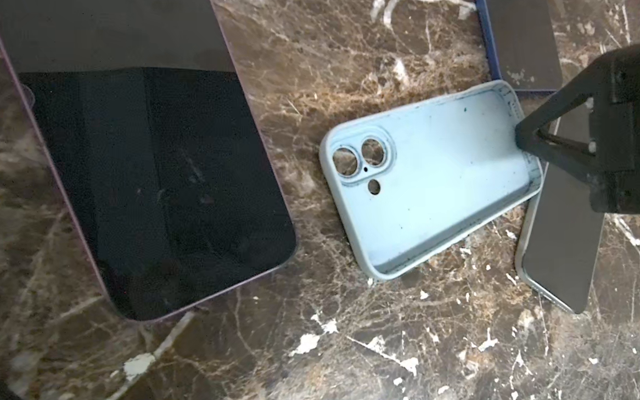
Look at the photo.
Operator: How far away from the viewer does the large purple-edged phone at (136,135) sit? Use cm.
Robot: 15.2 cm
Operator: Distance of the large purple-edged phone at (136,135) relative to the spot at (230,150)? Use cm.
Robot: 3.2 cm
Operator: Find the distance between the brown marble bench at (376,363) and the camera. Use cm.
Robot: 17.3 cm
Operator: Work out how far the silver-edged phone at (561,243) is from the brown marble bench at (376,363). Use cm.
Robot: 15.6 cm
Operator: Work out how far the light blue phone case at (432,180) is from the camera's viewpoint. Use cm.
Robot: 20.5 cm
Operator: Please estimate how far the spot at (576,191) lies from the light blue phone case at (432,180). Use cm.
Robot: 13.0 cm
